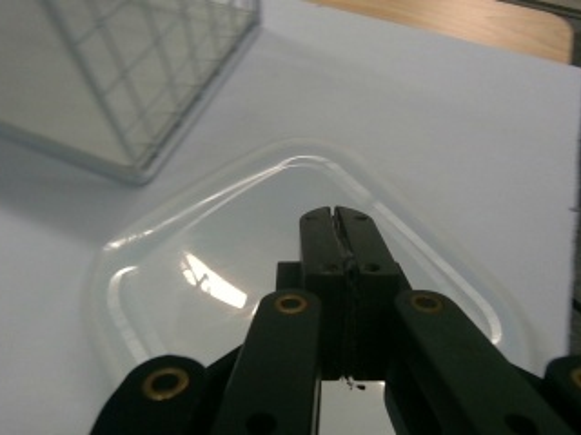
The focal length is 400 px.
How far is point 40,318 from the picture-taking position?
194 mm

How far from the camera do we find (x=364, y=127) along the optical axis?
9.91 inches

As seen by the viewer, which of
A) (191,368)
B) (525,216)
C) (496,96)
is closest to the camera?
(191,368)

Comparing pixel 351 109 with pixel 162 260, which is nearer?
pixel 162 260

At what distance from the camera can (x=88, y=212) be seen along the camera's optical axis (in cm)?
22.2

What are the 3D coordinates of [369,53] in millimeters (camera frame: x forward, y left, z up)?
(285, -58, 119)

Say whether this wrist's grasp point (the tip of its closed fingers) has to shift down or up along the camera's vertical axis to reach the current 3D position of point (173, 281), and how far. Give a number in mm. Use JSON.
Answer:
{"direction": "down", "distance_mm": 26}

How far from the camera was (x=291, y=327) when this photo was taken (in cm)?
6.6

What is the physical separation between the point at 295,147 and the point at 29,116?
16.8 cm

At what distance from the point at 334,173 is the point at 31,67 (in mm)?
220

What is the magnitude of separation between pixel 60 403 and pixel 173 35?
0.245 metres

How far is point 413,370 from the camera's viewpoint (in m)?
0.063

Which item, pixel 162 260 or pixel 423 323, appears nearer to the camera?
pixel 423 323

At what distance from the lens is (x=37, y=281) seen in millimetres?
203

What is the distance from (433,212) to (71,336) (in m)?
0.197

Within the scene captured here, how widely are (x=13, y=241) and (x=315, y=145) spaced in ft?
0.578

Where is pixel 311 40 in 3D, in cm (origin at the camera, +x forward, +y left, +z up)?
(29.2, -1.6, 13.1)

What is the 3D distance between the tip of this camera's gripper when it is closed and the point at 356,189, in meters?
0.123

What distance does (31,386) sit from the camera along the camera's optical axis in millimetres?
179

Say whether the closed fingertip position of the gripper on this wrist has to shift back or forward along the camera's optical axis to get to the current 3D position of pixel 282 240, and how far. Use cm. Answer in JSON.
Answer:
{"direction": "forward", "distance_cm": 10.2}

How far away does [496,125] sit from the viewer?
9.94 inches

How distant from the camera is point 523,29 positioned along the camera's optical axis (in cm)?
31.9

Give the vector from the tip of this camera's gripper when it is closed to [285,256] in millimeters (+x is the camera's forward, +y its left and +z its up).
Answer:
(97, 14, -14)

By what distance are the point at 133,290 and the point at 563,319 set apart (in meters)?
0.216

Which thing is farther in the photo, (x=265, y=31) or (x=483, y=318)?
(x=265, y=31)

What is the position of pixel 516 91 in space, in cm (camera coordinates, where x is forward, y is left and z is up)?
(26.8, -15.7, 8.7)

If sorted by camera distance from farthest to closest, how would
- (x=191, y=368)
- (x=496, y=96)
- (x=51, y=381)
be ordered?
(x=496, y=96) > (x=51, y=381) > (x=191, y=368)
